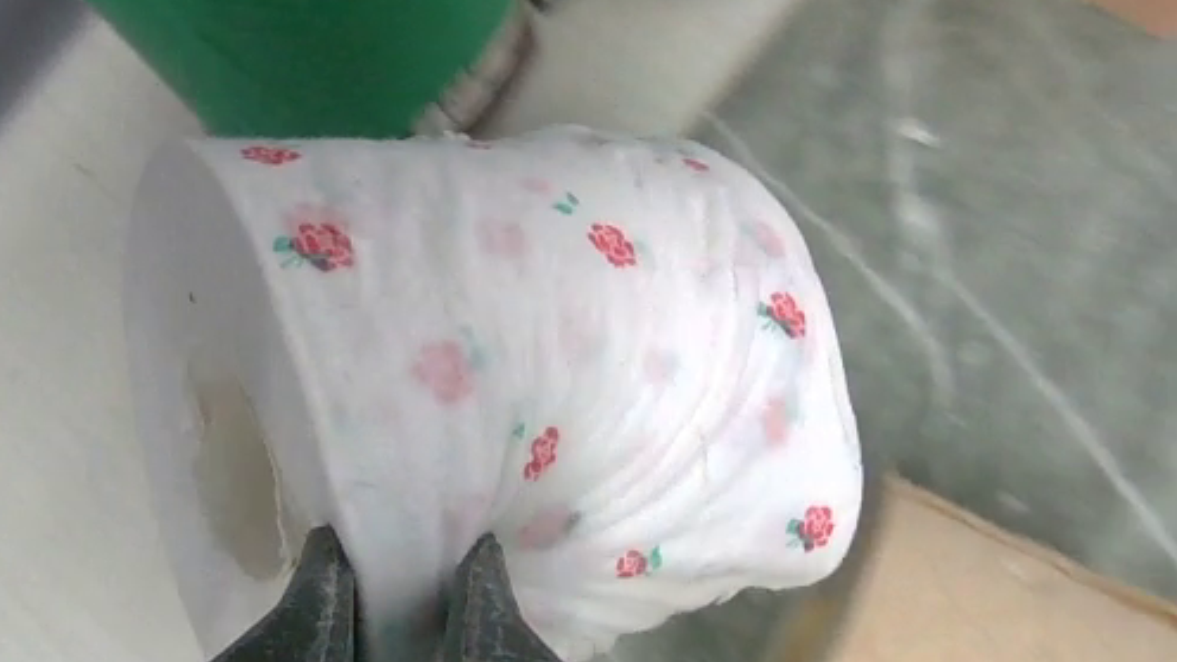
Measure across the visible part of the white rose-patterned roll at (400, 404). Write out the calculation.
Real size ≈ 13.8 cm
Opposite edges: (148, 460), (829, 309)
Size in pixels = √((829 − 148)² + (460 − 309)²) = 698 px
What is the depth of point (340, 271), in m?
0.131
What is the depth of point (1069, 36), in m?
0.339
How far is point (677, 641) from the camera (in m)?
0.340
